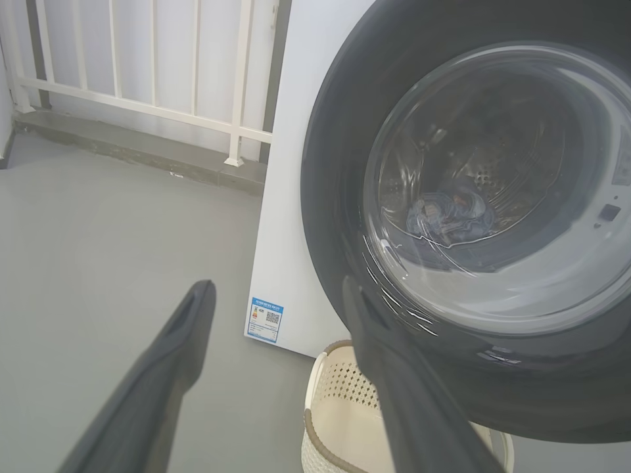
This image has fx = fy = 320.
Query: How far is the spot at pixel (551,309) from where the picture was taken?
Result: 51 cm
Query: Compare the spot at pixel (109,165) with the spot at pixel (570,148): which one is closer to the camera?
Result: the spot at pixel (570,148)
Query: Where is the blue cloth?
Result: The blue cloth is inside the washing machine, behind its round glass door.
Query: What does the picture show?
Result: A robot gripper is in front of a front-loading washing machine, with a cream basket on a grey floor and a white railing behind.
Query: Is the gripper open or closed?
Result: The gripper is open.
